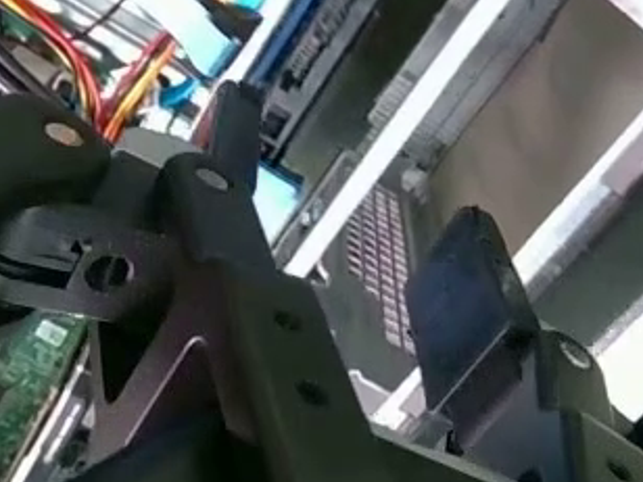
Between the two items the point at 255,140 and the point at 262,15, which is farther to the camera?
the point at 262,15

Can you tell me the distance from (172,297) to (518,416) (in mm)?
49

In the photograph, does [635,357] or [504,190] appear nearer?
[504,190]

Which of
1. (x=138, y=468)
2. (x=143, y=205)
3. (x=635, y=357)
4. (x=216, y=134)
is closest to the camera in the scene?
(x=138, y=468)

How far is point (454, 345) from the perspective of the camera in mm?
133

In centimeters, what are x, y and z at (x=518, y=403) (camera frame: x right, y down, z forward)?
(2.7, 2.2, 11.4)

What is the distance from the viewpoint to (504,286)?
13.3 cm

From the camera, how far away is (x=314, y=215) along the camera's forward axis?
203 mm

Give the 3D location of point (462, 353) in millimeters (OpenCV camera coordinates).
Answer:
(22, 18, 130)

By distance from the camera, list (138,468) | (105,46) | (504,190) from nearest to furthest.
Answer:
(138,468) → (504,190) → (105,46)

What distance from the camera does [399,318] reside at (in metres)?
0.259

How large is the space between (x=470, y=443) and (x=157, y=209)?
0.056 m

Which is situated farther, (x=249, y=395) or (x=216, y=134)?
(x=216, y=134)

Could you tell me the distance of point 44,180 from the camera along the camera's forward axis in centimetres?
9.6

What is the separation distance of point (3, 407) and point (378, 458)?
381 mm

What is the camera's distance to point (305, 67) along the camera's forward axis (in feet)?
0.608

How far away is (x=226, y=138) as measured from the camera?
132 mm

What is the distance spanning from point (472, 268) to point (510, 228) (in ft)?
0.418

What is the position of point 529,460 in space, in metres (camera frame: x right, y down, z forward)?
(0.025, 0.027, 0.102)

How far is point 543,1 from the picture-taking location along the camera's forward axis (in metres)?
0.323

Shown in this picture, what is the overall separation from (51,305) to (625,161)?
12.7cm

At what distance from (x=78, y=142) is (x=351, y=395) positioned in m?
0.049

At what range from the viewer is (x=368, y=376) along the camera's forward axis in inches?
8.76
